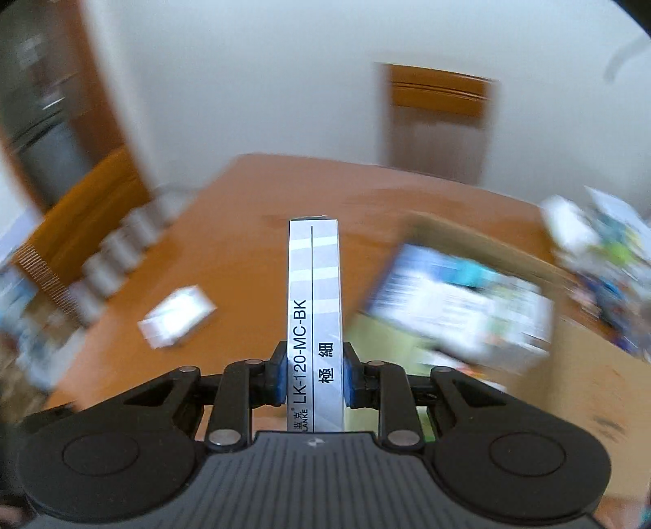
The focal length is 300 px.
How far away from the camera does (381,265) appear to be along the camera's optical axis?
48.8cm

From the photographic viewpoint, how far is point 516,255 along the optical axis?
0.34 meters

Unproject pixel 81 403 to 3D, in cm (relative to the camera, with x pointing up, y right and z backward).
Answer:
(-20.6, -39.0, -36.3)

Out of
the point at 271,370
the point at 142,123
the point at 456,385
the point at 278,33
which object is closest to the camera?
the point at 456,385

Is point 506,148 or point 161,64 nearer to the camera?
point 506,148

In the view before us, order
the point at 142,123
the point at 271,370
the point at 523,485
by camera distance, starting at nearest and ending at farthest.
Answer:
the point at 523,485 < the point at 271,370 < the point at 142,123

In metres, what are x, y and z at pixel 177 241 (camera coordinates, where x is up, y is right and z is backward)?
(0.079, -0.284, -0.576)

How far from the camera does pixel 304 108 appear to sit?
1136mm

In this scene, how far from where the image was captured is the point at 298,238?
14.6 centimetres

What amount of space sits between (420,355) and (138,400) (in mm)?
294

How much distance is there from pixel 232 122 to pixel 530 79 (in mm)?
1325

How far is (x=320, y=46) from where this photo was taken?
88.9 centimetres

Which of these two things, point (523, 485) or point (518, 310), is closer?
point (523, 485)

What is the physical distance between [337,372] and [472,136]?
1.12m

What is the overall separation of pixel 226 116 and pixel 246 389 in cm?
155.1

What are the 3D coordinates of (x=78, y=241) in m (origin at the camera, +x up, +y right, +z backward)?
(0.080, -0.498, -0.492)

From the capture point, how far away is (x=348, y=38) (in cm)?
82.8

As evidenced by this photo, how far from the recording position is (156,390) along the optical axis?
7.3 cm

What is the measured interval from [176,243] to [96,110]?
1.75m

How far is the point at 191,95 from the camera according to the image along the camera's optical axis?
126.9 centimetres

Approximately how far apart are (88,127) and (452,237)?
7.933ft

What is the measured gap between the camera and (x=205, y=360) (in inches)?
15.99
